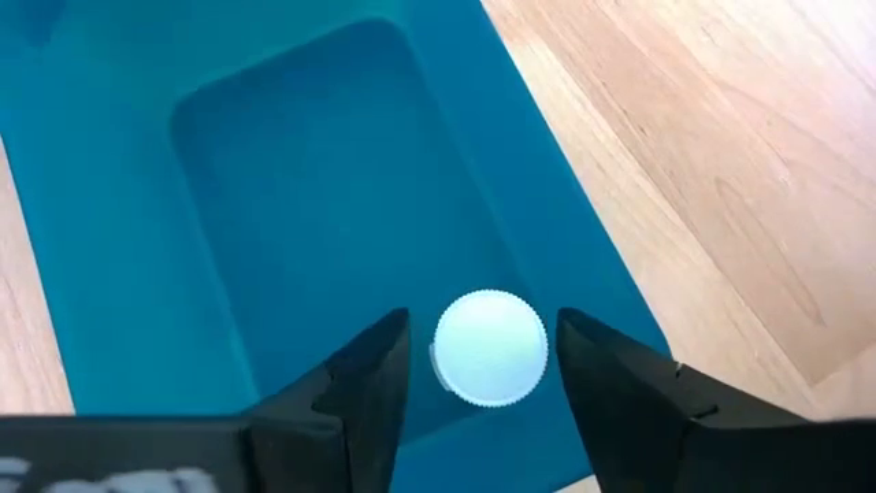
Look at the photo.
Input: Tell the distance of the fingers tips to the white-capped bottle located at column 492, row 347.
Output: roughly 1.1 centimeters
